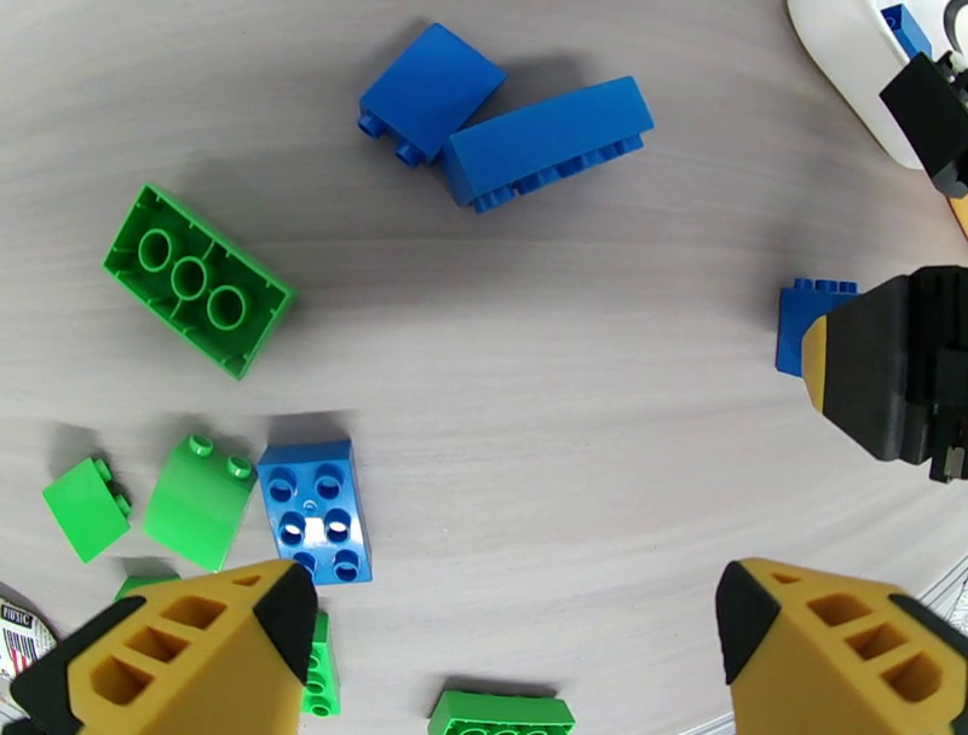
**If this photo were rotated 360 degrees, which side would the oblong green brick located at (200, 278) be on, left or right?**
Left.

**If a hook dragged the blue brick located at (315, 508) horizontally until it reached the nearer side edge of the picture, would it move left or right?**
Left.

**If the hand sits mid-frame, which side of it, right or left, has less room to spare because of the blue brick located at (315, 508)?**
Left.

**To get the oblong green brick located at (200, 278) out of the picture by the shortest sideways route, do I slide it right or left?**
Left.

